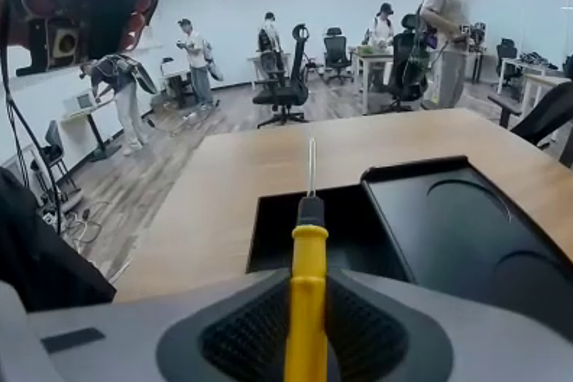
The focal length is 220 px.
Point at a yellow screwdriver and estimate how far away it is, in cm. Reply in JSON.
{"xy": [304, 294], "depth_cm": 10.1}
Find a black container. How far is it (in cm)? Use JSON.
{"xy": [499, 256], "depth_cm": 13.0}
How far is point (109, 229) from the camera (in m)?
1.311
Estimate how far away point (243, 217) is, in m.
0.298
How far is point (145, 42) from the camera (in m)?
3.785
